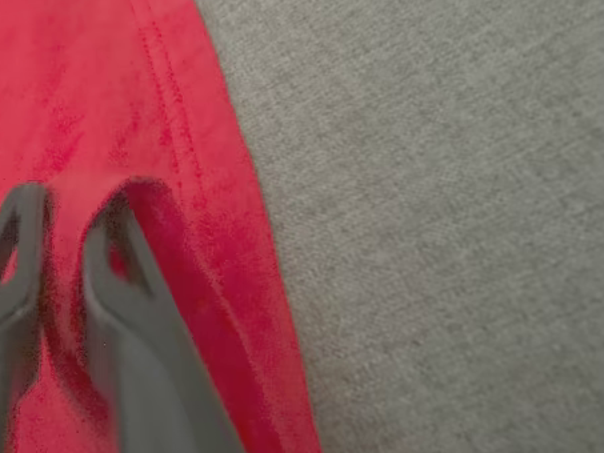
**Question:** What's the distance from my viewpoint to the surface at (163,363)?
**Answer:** The surface at (163,363) sits about 7.1cm away.

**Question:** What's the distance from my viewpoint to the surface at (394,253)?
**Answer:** The surface at (394,253) sits about 13.7cm away.

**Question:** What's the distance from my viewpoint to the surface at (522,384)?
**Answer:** The surface at (522,384) sits about 12.3cm away.

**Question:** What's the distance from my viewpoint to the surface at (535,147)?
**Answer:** The surface at (535,147) sits about 13.9cm away.

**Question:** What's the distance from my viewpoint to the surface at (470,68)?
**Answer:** The surface at (470,68) sits about 15.0cm away.

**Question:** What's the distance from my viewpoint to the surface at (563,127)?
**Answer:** The surface at (563,127) sits about 14.0cm away.

